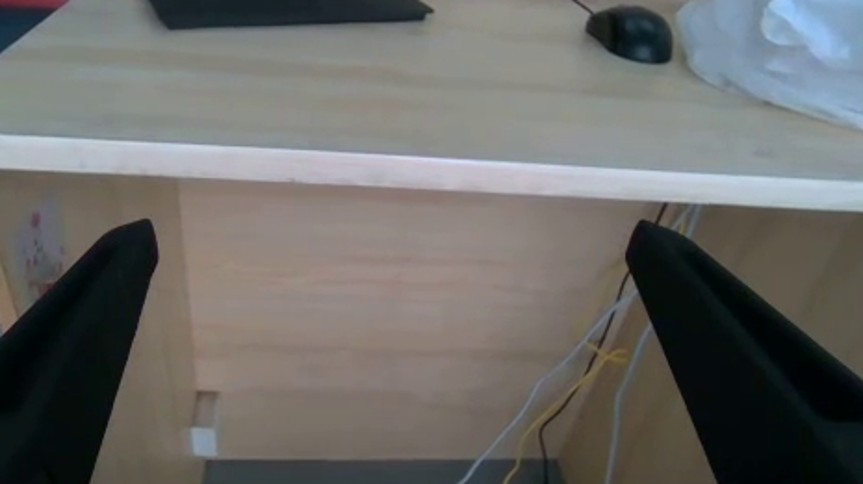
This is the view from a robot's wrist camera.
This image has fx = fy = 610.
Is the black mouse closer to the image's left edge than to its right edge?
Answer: no
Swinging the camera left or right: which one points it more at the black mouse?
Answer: right
